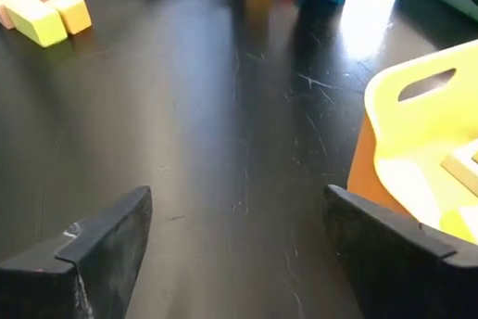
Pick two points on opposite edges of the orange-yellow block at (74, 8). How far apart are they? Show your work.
True size ~ 3.2 cm
Edge pixels: (62, 18), (84, 1)
Size in pixels = sqrt((84 - 62)**2 + (18 - 1)**2) = 28 px
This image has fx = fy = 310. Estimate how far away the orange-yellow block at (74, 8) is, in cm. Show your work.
Depth = focal length * true size / size in pixels = 310 * 3.2 / 28 = 35.4 cm
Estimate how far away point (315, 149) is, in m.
0.23
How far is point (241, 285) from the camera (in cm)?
16.3
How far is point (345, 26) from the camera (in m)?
0.36
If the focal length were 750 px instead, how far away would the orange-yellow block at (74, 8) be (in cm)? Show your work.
Depth = focal length * true size / size in pixels = 750 * 3.2 / 28 = 85.7 cm
